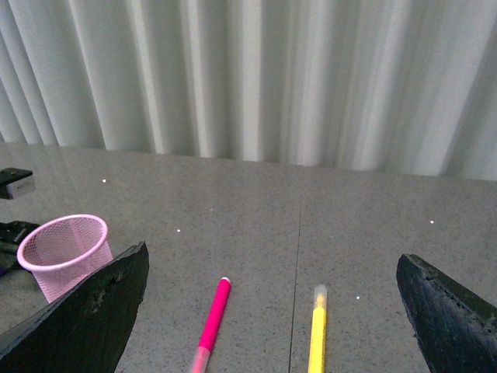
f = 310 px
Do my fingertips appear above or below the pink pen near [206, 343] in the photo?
In the photo, the fingertips are above the pink pen near [206, 343].
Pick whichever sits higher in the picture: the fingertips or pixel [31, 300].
In the picture, the fingertips appear higher than pixel [31, 300].
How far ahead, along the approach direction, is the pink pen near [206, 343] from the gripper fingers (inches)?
Estimated 4.8 inches.
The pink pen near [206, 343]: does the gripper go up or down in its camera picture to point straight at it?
Down, toward the pink pen near [206, 343].
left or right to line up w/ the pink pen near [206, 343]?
The answer is left.
